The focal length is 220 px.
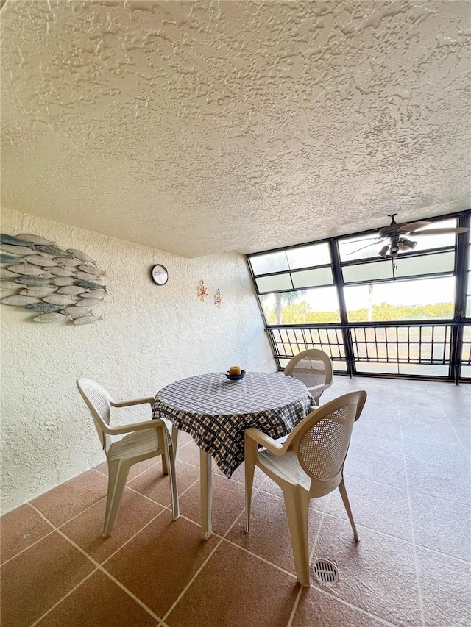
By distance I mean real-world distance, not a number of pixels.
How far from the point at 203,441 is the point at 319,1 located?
181 centimetres

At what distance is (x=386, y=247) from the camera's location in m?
2.95

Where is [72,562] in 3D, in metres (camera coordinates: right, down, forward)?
(-0.91, 1.39, 1.23)

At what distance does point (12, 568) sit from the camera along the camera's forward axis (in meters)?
1.23

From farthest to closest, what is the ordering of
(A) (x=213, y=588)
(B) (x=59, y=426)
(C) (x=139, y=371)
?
1. (C) (x=139, y=371)
2. (B) (x=59, y=426)
3. (A) (x=213, y=588)

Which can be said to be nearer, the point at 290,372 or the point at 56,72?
the point at 56,72

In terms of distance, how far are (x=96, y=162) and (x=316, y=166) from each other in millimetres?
1310

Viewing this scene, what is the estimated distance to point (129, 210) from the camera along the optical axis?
177 cm

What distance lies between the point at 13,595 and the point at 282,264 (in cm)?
444

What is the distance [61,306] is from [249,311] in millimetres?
3043

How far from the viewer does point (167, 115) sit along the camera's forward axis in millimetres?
968

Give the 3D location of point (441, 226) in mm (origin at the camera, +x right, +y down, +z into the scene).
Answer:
(3001, -1273, 3207)

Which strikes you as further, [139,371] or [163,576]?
[139,371]

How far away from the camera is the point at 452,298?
329 cm

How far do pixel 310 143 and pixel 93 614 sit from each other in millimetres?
2545

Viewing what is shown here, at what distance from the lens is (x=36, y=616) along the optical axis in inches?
40.1

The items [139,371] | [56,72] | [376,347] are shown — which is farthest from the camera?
[376,347]

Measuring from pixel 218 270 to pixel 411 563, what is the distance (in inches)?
137

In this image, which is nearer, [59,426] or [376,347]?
[59,426]

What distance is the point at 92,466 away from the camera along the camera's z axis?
203 cm

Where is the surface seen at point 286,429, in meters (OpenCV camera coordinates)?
(0.30, 0.68, 1.30)

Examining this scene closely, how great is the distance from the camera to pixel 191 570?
1.16 meters

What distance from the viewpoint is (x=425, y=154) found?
4.66 ft
